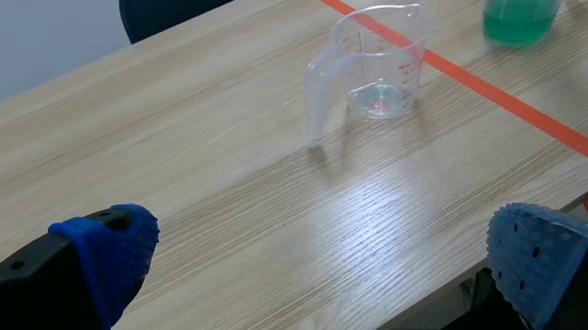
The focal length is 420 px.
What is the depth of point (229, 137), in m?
0.467
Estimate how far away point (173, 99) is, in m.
0.537
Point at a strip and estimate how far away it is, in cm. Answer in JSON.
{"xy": [559, 131], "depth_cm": 38.5}
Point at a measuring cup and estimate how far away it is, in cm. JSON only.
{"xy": [375, 33], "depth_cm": 43.3}
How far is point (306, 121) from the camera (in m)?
0.460
